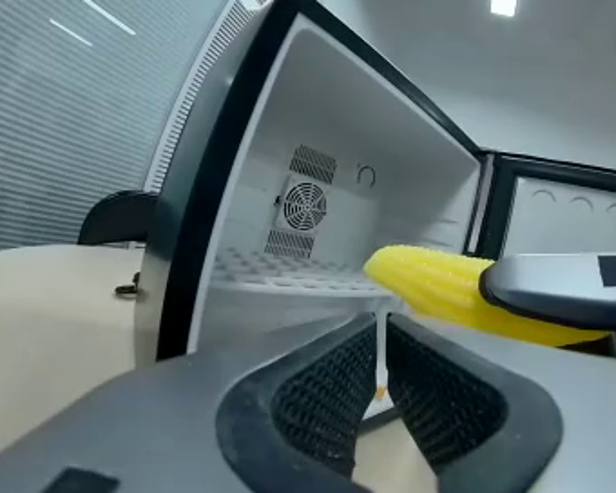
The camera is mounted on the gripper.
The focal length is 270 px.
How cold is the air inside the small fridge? Can't tell from the photo.
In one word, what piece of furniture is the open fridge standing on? Table
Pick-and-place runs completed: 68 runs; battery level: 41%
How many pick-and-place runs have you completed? I have completed 68 pick-and-place runs.
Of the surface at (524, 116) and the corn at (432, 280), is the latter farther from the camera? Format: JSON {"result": false}
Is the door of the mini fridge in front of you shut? No, it's open.
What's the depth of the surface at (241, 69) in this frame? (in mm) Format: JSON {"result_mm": 169}
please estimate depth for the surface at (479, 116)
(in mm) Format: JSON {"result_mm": 2142}
